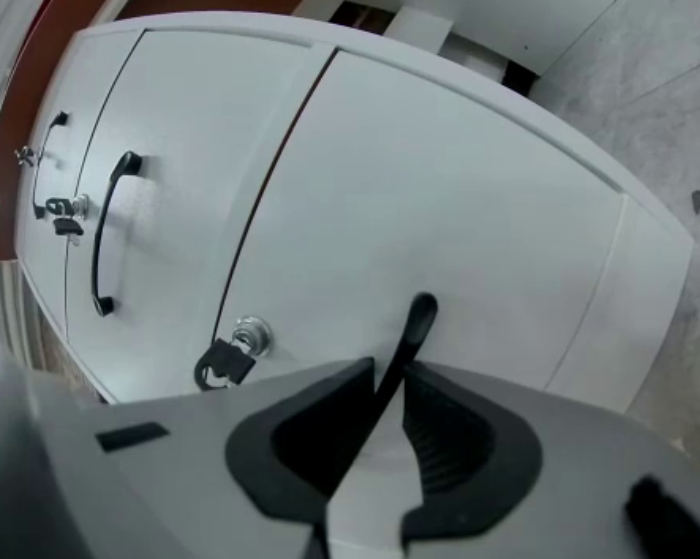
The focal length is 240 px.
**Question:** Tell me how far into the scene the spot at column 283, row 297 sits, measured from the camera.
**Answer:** 11.2 centimetres

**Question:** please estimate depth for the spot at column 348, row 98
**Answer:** 9.0 centimetres

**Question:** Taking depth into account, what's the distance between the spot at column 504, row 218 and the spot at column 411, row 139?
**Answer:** 5.9 centimetres

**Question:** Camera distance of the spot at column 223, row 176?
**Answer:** 10.9 centimetres

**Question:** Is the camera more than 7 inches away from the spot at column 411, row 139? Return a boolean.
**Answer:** False

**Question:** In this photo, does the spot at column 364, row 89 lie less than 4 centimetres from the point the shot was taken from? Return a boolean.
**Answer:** False

